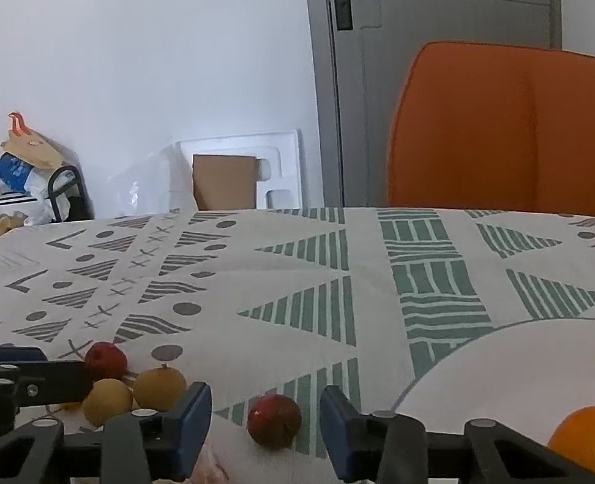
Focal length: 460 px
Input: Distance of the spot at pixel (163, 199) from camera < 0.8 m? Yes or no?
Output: No.
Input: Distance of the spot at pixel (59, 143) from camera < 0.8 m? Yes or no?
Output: No.
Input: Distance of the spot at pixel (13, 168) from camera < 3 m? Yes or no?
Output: Yes.
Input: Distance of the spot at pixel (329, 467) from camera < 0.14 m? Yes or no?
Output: No.
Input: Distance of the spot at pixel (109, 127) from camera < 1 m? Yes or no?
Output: No.
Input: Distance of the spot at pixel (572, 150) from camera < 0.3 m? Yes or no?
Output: No.
